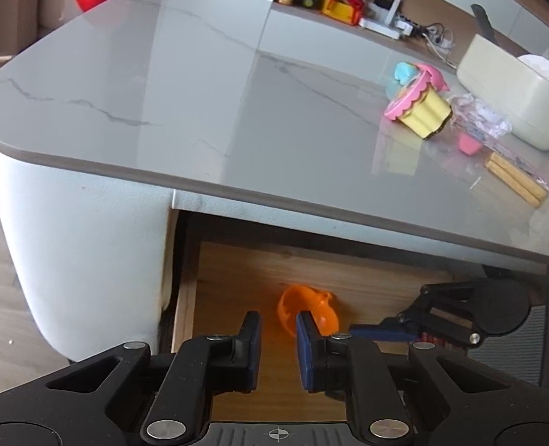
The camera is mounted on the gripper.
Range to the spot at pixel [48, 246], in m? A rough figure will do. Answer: About 0.20 meters from the camera.
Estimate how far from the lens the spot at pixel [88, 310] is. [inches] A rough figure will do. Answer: Roughly 10 inches.
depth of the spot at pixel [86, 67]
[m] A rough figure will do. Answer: Estimated at 0.23 meters.
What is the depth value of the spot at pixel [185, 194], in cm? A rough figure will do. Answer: About 18 centimeters from the camera.
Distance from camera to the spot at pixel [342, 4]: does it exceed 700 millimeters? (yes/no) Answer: yes
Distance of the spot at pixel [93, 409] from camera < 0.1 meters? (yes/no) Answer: yes
